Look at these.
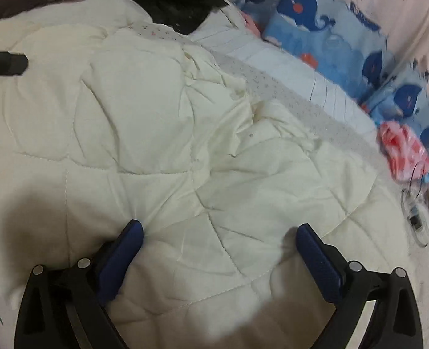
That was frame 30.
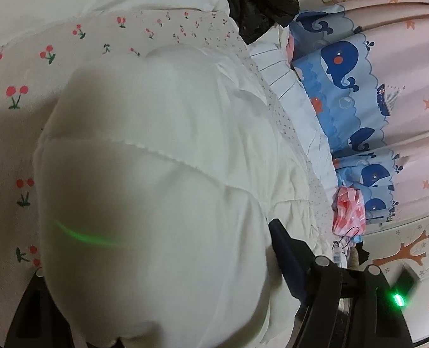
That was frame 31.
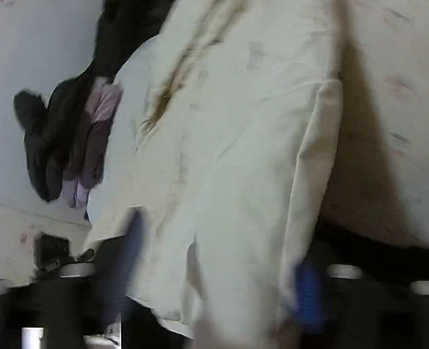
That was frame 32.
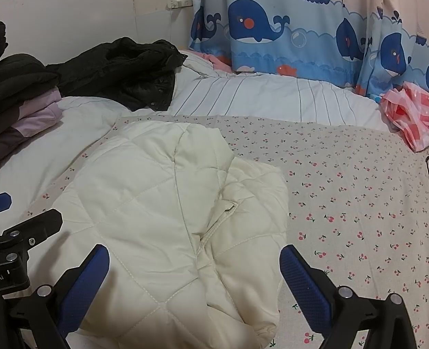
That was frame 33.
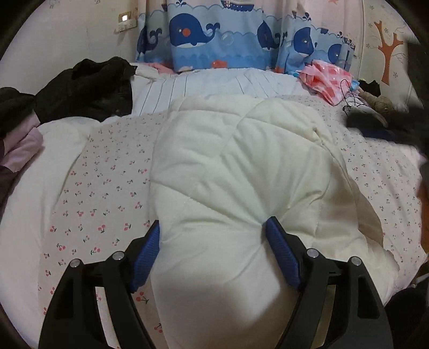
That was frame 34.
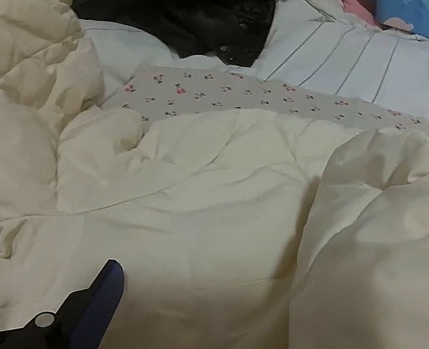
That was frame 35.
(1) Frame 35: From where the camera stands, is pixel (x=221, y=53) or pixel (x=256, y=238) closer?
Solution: pixel (x=256, y=238)
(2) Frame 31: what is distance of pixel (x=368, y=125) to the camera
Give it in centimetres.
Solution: 83.4
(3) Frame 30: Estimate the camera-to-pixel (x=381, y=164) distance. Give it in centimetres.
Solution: 45.0
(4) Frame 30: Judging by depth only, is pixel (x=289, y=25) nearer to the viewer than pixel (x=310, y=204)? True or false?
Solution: False
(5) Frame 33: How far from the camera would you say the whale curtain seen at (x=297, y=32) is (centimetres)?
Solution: 75.1
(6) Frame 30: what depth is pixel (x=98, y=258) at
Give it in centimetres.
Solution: 7.0
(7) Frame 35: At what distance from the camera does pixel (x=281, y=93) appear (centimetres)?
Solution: 35.1
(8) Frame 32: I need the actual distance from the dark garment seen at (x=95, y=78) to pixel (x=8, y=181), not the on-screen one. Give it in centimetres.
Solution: 55.0
